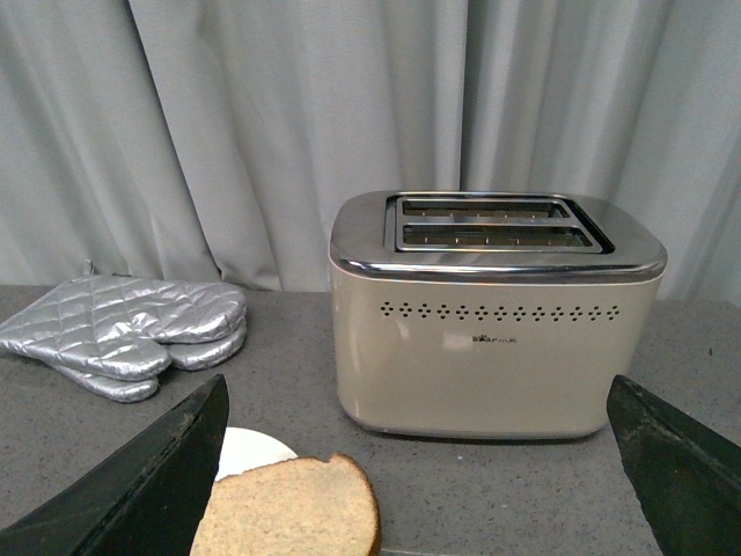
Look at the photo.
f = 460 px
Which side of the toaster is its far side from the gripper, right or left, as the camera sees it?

right

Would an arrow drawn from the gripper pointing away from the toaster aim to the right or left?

left

